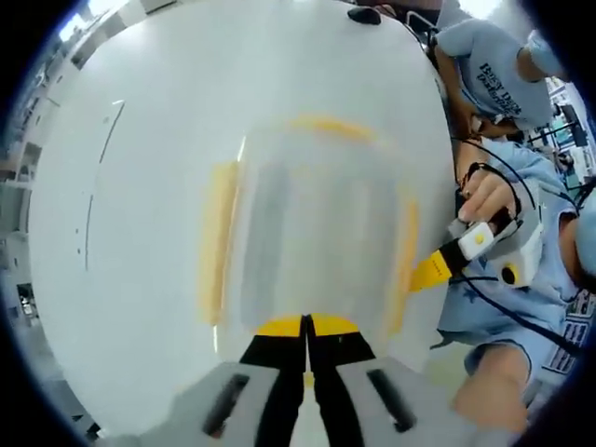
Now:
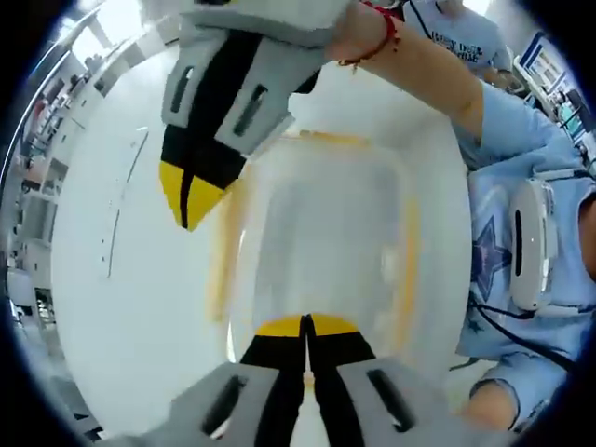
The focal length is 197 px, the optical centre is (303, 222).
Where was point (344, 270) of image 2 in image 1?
[334, 269]
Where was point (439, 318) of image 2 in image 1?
[419, 313]
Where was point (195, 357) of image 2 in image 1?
[186, 353]
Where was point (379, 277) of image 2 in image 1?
[367, 275]
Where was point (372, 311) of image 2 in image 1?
[358, 307]
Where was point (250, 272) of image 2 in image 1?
[240, 270]
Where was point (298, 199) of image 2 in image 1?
[290, 194]
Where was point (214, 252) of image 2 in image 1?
[200, 249]
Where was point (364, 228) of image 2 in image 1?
[356, 227]
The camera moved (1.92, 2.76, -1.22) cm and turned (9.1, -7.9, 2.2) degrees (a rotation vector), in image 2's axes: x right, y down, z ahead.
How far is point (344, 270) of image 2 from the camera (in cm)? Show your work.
In image 1: (334, 269)
Lens distortion: small
Corrected for the turn = (334, 269) rotated by (-9.1, 7.9, -2.2) degrees = (368, 304)
Disparity in y = 304 - 270 = 34 px
Pixels from centre = 304 - 222 = 82 px
Depth = (focal length * move down - pixels from centre * move ahead) / disparity = (197 * 2.76 - 82 * (-1.22)) / 34 = (543.72 - (-100.04)) / 34 = 643.76 / 34 = 18.9 cm
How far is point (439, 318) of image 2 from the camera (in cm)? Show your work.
In image 1: (419, 313)
Lens distortion: too large to triangulate
Depth by eye: about 17.4 cm
